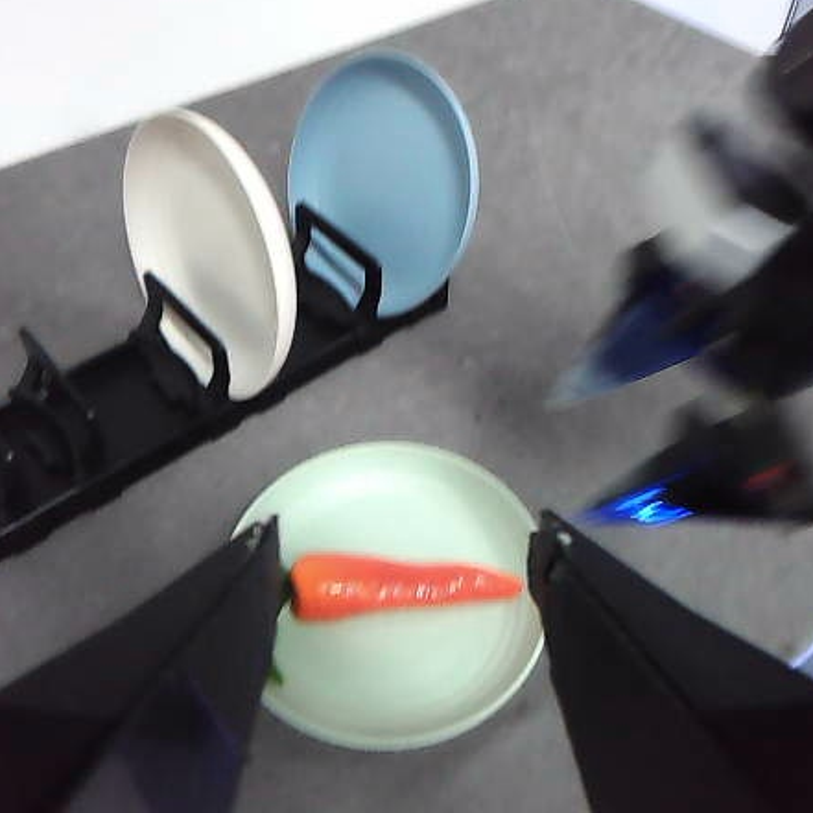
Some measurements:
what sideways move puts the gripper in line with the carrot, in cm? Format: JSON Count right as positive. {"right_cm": -4.6}
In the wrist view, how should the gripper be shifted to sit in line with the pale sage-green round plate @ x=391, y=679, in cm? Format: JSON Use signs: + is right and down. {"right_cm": -1.0, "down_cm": 26.8}
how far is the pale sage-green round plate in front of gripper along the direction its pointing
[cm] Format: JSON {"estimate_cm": 28.1}
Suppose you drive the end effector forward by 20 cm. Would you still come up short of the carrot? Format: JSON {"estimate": true}
